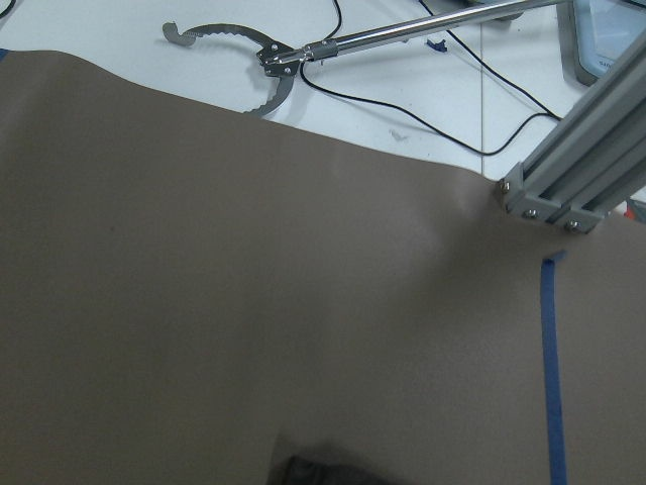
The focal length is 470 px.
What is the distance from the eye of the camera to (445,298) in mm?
299

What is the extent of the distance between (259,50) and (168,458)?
43.3cm

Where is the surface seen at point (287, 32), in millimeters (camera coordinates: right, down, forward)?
(-42, -248, 548)

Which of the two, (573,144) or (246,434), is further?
(573,144)

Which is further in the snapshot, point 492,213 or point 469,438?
point 492,213

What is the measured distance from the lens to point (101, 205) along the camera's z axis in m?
0.282

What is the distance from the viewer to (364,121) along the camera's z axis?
1.651 feet

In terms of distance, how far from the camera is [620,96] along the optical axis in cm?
25.0

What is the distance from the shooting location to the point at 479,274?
31.2 centimetres

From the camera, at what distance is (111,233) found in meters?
0.275

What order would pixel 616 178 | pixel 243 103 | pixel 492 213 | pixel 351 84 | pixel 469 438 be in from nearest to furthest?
pixel 469 438
pixel 616 178
pixel 492 213
pixel 243 103
pixel 351 84

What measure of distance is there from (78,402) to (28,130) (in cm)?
17.7

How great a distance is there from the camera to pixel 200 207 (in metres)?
0.295

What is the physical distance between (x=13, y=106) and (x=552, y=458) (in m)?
0.392

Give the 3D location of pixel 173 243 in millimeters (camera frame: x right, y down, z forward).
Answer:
(-90, -1, 280)

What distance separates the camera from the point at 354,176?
33.0 centimetres

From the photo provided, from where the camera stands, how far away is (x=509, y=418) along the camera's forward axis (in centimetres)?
27.0

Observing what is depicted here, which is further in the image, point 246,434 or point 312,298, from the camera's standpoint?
point 312,298

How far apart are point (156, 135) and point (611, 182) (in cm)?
29.7

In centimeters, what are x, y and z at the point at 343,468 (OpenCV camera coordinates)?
(1.0, 11.3, 23.8)

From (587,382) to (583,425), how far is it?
0.091ft

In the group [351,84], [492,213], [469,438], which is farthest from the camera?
[351,84]

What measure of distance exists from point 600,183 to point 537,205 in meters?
0.040
